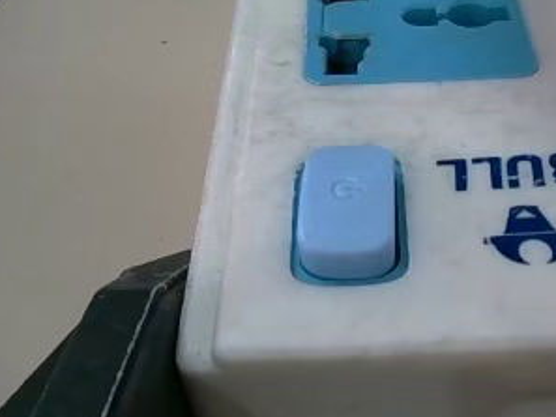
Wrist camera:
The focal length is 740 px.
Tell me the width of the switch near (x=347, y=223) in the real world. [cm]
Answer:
1.0 centimeters or so.
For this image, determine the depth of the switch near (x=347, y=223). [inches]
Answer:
3.0 inches or so.
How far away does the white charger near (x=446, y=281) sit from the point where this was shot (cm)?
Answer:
Somewhere near 7.5 centimeters.
